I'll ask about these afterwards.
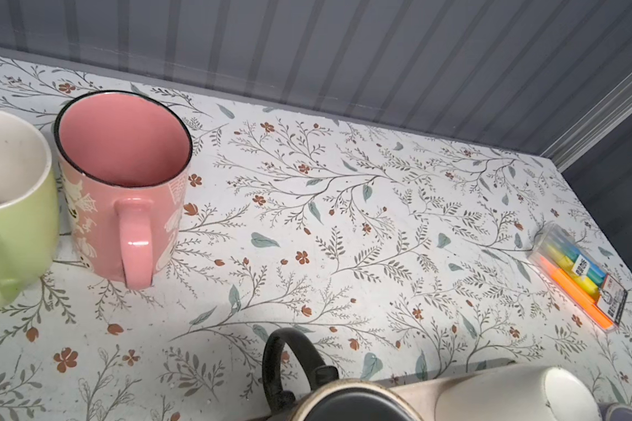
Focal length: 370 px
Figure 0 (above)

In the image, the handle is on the left.
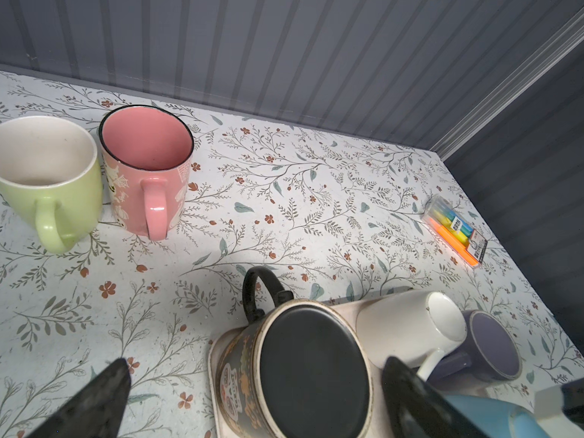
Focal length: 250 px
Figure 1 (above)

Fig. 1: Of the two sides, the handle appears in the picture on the left.
